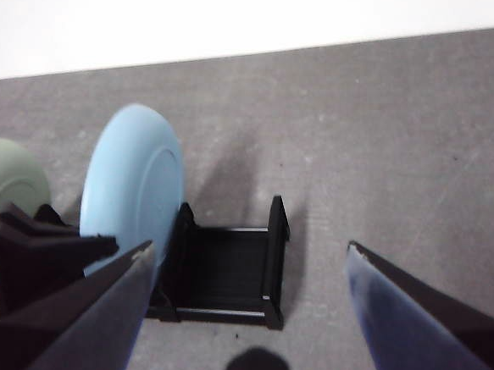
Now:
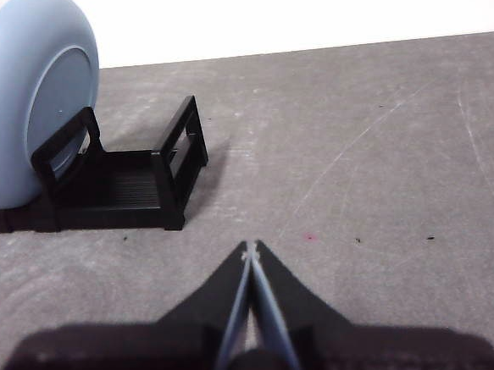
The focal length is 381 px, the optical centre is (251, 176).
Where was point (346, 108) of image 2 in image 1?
[420, 159]
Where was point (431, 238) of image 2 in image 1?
out of view
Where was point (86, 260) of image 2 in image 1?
[210, 360]
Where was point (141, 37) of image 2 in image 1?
[192, 34]
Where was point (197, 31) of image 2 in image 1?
[250, 26]
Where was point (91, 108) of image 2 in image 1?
[185, 203]
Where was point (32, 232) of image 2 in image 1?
[157, 321]
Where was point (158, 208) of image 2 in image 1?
[263, 315]
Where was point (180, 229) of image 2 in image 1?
[281, 328]
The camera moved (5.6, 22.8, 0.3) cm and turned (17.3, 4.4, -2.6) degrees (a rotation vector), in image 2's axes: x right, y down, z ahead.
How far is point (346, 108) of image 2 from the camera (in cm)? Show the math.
In image 1: (420, 159)
Lens distortion: small
With the camera's turn undone = (420, 159) rotated by (-17.3, -4.4, 2.6) degrees = (389, 282)
Disparity in y = 282 - 108 = 174 px
Pixels from centre = 282 - 176 = 106 px
Depth = (focal length · move down - pixels from centre · move ahead) / disparity = (381 · 22.8 - 106 · 0.3) / 174 = (8686.8 - 31.8) / 174 = 8655 / 174 = 49.7 cm
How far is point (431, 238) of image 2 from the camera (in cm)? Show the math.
In image 1: out of view, so can't triangulate
Depth by eye ≈ 29.1 cm
